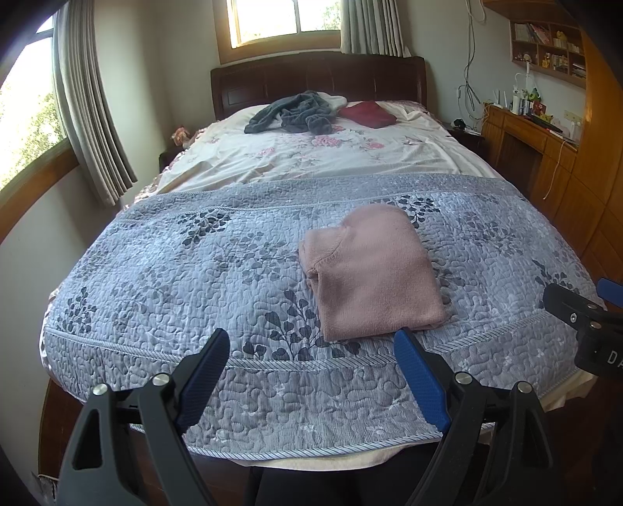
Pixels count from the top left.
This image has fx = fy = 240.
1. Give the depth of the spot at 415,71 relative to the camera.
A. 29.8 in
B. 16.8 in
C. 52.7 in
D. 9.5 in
C.
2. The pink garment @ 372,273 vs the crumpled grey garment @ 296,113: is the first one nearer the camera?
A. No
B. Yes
B.
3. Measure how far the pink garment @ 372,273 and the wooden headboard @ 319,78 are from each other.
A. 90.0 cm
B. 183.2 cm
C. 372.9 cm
B.
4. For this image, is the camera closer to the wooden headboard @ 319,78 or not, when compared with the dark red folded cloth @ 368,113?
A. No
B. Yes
A.
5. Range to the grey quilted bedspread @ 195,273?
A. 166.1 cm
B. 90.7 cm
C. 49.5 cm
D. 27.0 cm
C.
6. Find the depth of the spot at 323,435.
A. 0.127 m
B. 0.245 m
B.
